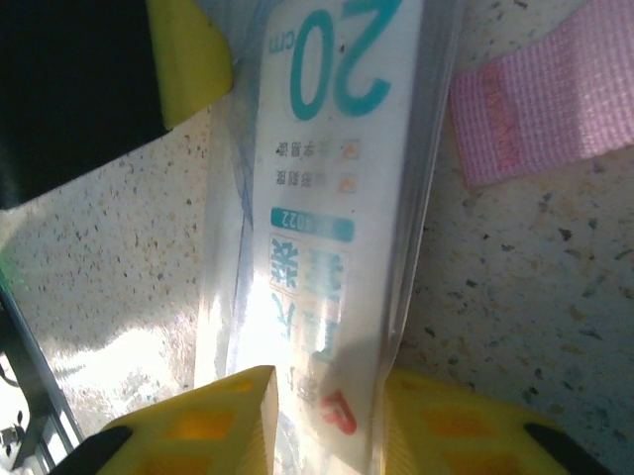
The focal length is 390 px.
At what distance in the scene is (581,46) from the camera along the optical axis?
74 mm

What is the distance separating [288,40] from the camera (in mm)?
99

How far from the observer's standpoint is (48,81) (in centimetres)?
7.4

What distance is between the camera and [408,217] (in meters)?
0.09

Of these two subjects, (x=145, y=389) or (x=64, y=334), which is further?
(x=64, y=334)

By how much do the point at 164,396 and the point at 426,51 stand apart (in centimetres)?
15.6

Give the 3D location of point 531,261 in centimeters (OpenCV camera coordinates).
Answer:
(4.5, 0.4, 8.1)

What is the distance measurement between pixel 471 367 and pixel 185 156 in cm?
11.6

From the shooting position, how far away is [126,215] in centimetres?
16.7

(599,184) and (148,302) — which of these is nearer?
(599,184)

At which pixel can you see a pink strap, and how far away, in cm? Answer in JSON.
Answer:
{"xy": [555, 99], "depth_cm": 7.7}

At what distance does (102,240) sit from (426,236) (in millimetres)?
153

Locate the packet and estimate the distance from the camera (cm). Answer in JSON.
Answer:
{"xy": [327, 198], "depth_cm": 8.9}

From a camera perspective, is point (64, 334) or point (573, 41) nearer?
point (573, 41)

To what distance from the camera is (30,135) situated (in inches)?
2.91

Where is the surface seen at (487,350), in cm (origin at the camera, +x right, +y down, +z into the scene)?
(3.8, 2.5, 8.7)

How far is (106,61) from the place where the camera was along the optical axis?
0.261 feet

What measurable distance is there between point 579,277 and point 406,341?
0.04 metres

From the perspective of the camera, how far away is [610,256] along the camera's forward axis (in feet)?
0.24
